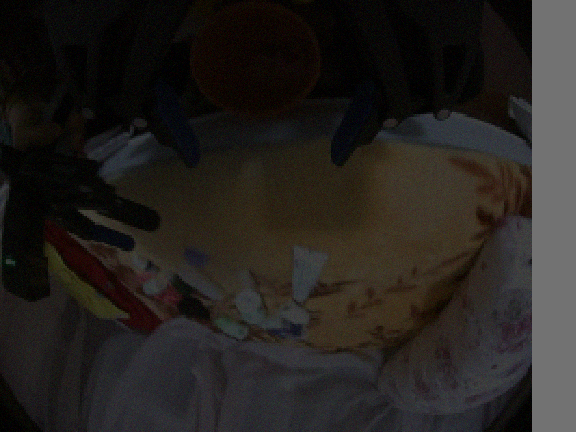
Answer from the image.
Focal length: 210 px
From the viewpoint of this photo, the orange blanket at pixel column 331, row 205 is 171 mm away.
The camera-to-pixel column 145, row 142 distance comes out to 525 mm.
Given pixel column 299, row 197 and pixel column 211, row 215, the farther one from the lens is pixel column 211, row 215.
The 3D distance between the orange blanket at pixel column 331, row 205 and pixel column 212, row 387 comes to 645 mm.
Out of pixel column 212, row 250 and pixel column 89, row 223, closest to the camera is pixel column 89, row 223.
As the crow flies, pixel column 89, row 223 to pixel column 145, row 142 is 470 mm.
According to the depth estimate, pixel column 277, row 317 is 381 mm from the camera.
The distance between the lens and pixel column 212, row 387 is 452 mm.
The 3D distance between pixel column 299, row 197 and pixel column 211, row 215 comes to 91 mm.
